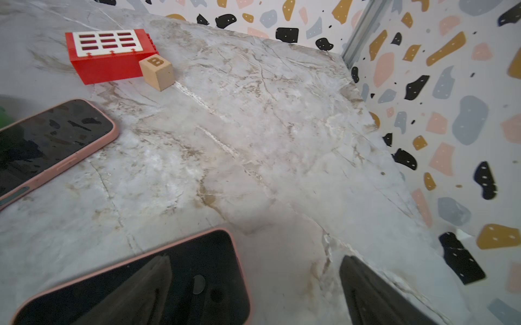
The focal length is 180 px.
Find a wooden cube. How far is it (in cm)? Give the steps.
Location: (156, 72)
Edges: (143, 79), (172, 66)
Apparent size = √((172 - 143)² + (79 - 66)²) = 32 px
Real size ≈ 4.4 cm
Distance from the camera = focal length × real size / apparent size = 180 × 4.4 / 32 = 24.8 cm
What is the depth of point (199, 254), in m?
0.156
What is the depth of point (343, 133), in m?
0.294
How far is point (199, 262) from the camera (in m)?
0.153
